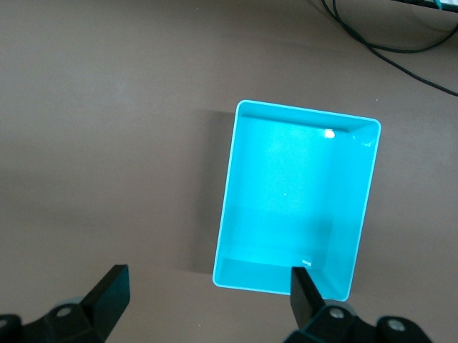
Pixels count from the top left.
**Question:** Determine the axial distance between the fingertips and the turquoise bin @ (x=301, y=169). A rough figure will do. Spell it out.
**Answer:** Sixteen inches.

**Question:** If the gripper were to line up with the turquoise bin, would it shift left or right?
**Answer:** Right.

